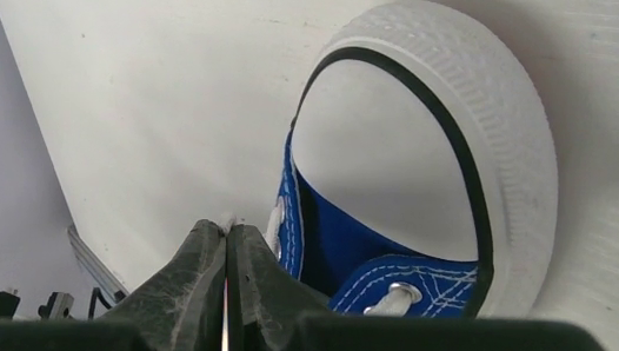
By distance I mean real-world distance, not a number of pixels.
Prompt: Can you estimate how far the spot at (122, 209) is from the spot at (0, 214)?
Response: Estimated: 341 millimeters.

Prompt: Can you estimate how far the spot at (323, 326) is from the spot at (453, 259)?
Response: Estimated: 113 millimeters.

Prompt: Can you estimate how far the spot at (165, 97) is from the spot at (281, 0)?
Response: Estimated: 142 millimeters.

Prompt: So how far away from us is the spot at (0, 214) in this picture?
Response: About 706 millimeters from the camera.

Prompt: Can you tell how far the spot at (453, 259) is from the camera?
Response: I'd estimate 146 millimeters.

Prompt: Which of these two is further from the camera: the spot at (281, 0), the spot at (122, 209)?
Response: That would be the spot at (122, 209).

Prompt: Compute the depth of the spot at (165, 97) in camera coordinates.
Response: 318 millimeters.

Prompt: is the spot at (4, 211) closer than 500 millimeters to the camera
True or false?
Response: False.

